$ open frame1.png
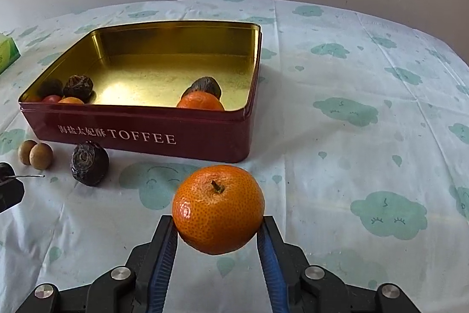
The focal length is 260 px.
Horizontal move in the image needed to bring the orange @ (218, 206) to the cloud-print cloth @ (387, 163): right.
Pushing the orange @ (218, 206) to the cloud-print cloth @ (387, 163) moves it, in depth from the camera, farther
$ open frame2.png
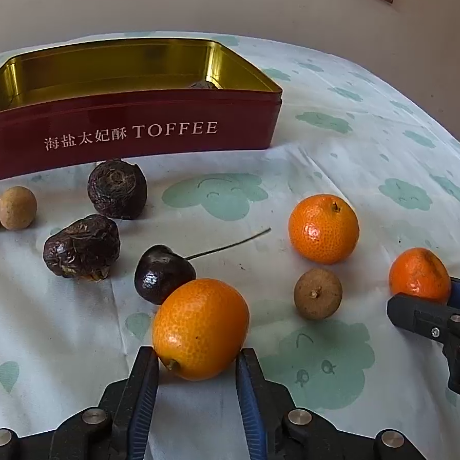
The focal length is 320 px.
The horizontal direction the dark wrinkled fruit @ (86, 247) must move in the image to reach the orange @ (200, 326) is right.
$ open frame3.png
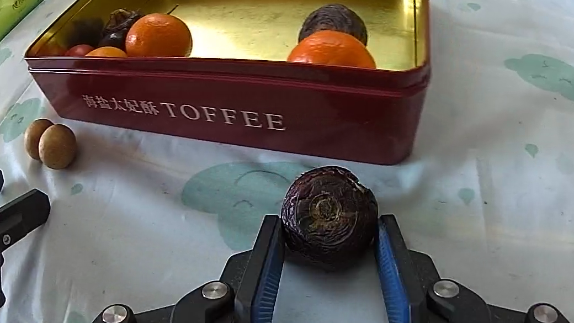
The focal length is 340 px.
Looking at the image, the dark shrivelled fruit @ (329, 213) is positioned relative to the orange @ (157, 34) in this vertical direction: down.
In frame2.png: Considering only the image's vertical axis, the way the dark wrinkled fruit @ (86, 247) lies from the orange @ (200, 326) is up.
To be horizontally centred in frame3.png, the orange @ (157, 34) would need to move right.
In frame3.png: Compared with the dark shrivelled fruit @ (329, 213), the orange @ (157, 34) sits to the left in the photo.
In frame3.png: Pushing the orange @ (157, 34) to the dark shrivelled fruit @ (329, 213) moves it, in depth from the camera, closer
